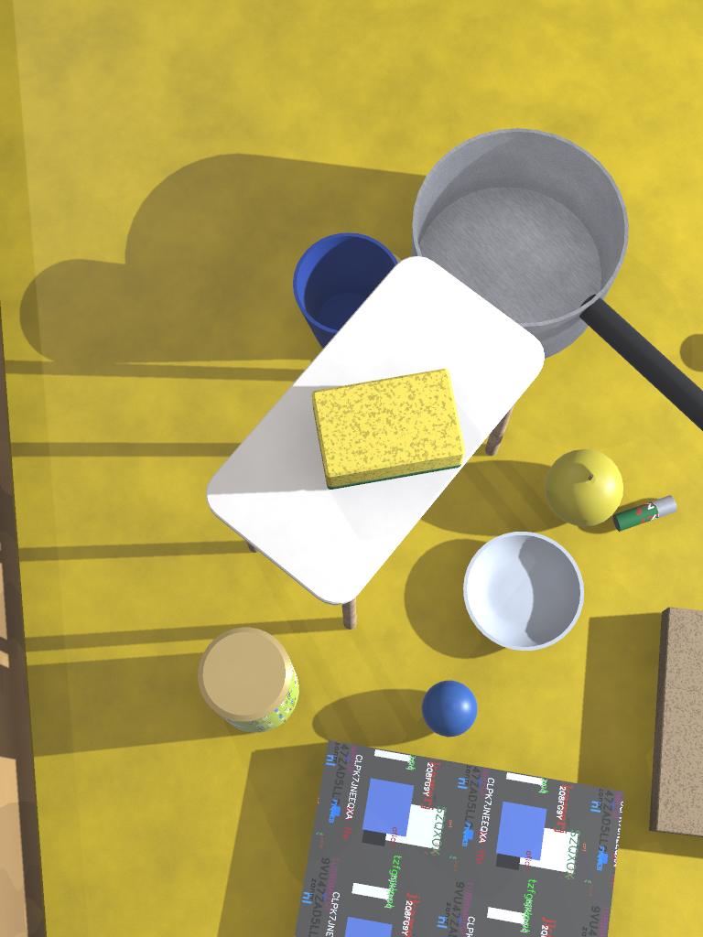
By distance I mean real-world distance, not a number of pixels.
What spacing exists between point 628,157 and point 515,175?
10.9cm

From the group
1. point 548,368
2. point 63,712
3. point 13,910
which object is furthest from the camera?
point 548,368

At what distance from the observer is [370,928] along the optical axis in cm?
98.4

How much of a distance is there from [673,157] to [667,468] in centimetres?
28.3

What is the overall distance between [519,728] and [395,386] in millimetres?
332

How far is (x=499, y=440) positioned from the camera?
3.477 feet

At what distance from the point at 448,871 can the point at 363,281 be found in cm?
47.5

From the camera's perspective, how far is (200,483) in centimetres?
109.8

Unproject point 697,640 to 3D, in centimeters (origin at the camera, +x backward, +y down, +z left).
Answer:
(-103.4, 13.3, -26.7)

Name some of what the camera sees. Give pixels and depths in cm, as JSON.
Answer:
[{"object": "pot", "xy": [539, 243], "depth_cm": 114.6}, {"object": "cup", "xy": [339, 280], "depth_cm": 111.5}]

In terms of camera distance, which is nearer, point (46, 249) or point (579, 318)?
point (579, 318)

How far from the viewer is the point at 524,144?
1.09 metres

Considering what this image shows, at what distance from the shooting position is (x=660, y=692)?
103.8cm

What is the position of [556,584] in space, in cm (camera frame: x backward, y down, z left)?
(-106.9, 9.3, -16.3)

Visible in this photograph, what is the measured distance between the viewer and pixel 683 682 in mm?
1026

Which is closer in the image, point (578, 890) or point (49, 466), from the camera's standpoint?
point (578, 890)

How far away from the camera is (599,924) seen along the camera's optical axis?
98.3 cm

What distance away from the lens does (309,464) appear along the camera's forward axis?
0.89m
